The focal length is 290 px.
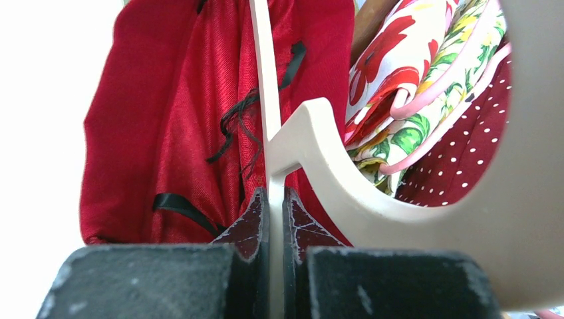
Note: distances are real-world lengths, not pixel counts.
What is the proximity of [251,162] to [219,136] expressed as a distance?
0.03 meters

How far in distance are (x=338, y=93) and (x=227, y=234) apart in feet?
0.36

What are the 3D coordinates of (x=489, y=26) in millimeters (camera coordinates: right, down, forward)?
(155, -100, 211)

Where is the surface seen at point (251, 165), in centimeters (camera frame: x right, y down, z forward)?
(-1.8, 0.3, 17.3)

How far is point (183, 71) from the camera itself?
186mm

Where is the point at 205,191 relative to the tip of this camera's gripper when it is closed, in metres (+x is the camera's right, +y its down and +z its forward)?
(-0.045, 0.002, 0.029)

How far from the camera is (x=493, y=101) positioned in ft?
0.64

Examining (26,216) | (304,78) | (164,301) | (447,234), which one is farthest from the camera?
(26,216)

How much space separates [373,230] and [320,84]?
111 mm

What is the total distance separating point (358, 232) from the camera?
0.08m

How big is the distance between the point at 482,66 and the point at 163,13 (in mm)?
225

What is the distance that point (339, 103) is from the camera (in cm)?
16.2

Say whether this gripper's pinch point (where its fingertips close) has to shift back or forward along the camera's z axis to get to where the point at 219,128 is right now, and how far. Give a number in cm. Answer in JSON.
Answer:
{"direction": "forward", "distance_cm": 3.4}

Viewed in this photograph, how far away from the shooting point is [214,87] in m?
0.19

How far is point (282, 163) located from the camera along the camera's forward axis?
0.382ft

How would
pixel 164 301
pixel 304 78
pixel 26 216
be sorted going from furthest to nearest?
pixel 26 216, pixel 304 78, pixel 164 301

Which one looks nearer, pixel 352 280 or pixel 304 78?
pixel 352 280

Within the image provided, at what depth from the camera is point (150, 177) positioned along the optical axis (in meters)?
0.19

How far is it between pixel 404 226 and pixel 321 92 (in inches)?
4.41

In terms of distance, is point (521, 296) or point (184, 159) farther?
point (184, 159)

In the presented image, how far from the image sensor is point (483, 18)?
0.690ft

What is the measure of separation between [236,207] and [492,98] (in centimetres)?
19.0

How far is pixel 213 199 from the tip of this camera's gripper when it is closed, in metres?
0.05

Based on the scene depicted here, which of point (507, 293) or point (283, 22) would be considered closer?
point (507, 293)

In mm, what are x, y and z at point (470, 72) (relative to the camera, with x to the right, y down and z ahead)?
(133, -62, 199)

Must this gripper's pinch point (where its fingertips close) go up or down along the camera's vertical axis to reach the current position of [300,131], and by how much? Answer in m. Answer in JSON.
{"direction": "up", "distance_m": 0.027}

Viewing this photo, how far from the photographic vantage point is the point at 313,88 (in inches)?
6.70
